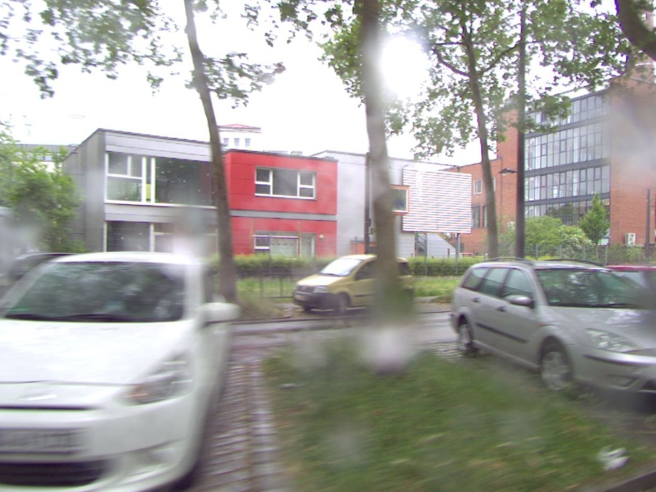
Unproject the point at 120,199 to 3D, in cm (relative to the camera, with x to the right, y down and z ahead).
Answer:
(-1116, -242, 2760)

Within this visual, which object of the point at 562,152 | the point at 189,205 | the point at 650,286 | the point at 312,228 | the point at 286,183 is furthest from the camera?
the point at 562,152

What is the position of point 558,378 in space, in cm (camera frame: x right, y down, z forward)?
(243, 136, 597)

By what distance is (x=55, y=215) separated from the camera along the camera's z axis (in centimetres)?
1930

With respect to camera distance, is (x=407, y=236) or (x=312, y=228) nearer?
(x=312, y=228)

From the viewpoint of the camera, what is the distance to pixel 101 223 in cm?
2663

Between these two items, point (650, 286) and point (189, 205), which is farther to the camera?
point (189, 205)

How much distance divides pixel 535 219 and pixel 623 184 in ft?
40.9

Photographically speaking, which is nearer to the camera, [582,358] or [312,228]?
[582,358]

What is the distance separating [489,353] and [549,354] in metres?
1.62

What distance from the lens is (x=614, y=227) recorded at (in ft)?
172

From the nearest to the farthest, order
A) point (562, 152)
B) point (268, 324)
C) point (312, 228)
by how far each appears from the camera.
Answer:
point (268, 324) < point (312, 228) < point (562, 152)

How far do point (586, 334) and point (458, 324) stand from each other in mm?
3248

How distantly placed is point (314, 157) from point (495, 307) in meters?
25.1

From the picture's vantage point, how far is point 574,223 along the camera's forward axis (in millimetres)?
45860

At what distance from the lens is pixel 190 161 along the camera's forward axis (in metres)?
29.8

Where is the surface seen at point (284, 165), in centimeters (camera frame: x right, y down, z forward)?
(-260, -445, 3083)

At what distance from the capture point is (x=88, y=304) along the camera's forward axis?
4341 mm

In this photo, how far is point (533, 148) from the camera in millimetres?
60306

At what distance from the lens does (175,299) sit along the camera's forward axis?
477 cm

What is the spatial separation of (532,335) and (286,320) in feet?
23.1

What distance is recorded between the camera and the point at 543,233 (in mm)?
45982

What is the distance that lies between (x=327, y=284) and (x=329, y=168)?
19585mm
